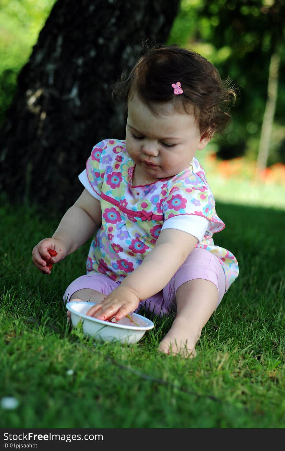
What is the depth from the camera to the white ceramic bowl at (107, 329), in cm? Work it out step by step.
Opposite edges: (65, 306), (153, 328)
Real span across the view ≈ 29.3 cm
Span in the image = √((153 − 65)² + (328 − 306)²) = 91 px
Focal length ≈ 500 px
Depth = focal length × real span / span in the image = 500 × 29.3 / 91 = 161.0 cm
